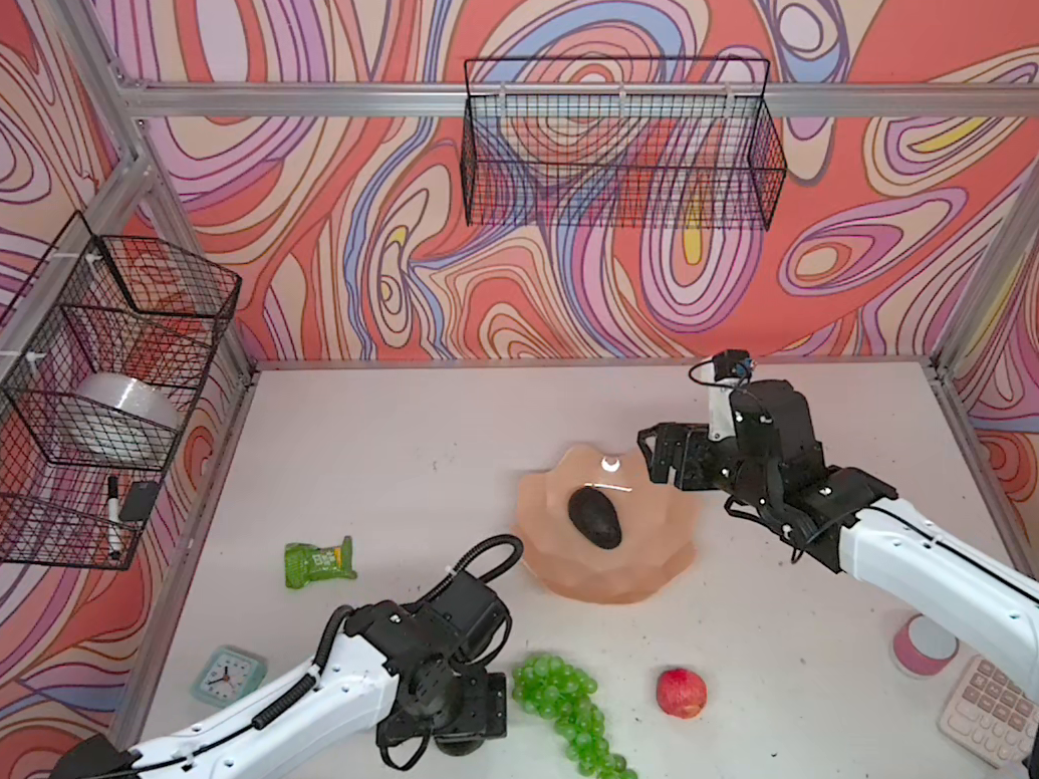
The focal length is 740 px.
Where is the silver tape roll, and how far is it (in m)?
(105, 417), 0.708 m
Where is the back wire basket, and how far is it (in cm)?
(666, 144), 100.0 cm
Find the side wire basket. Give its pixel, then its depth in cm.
(64, 431), 72.6 cm
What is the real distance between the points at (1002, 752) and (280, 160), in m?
1.151
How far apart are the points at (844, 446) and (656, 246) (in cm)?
42.2
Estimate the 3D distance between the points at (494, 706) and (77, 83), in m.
0.853
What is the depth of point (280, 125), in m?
0.962
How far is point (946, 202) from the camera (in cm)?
106.9
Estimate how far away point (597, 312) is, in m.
1.210
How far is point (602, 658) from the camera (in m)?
0.913
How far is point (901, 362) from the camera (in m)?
1.282
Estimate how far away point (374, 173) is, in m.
1.014
